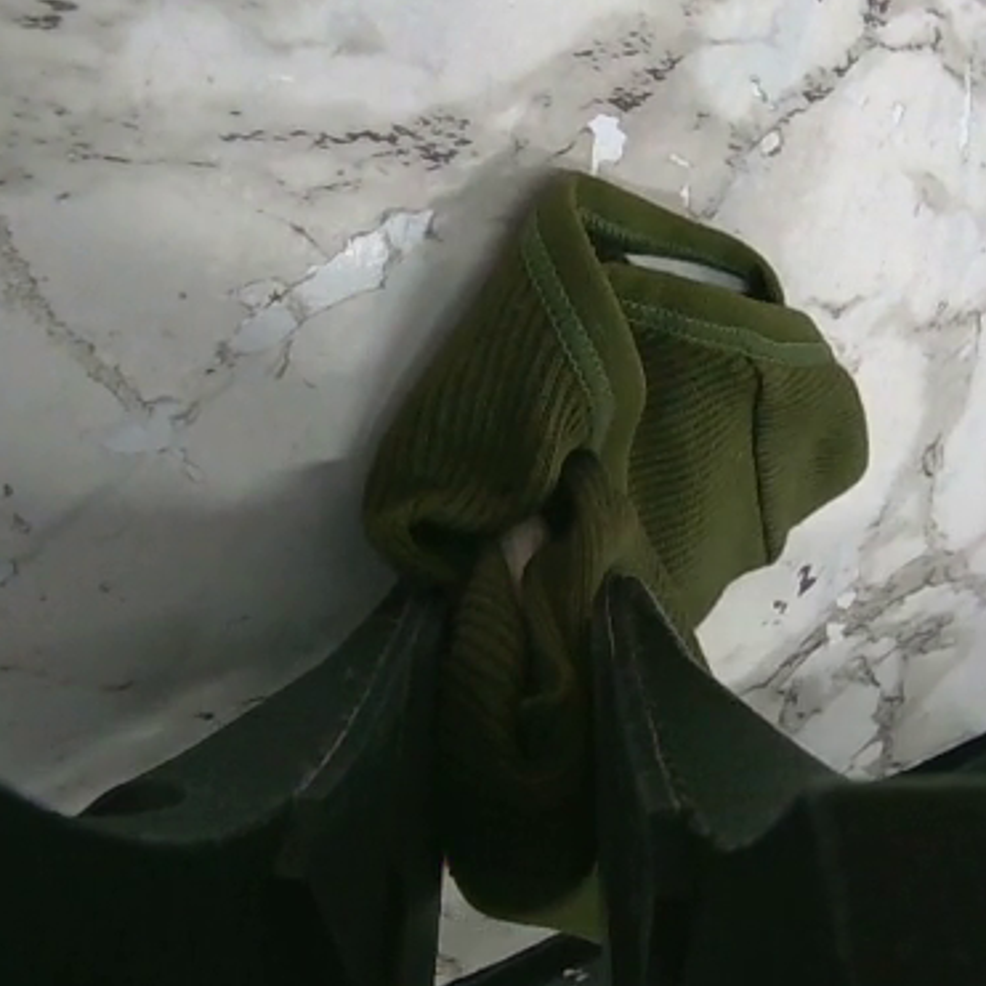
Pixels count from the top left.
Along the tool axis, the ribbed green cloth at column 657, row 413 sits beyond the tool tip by 2 centimetres.
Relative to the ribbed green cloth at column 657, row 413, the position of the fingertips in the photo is lower.
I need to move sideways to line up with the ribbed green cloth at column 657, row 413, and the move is 2 centimetres right.
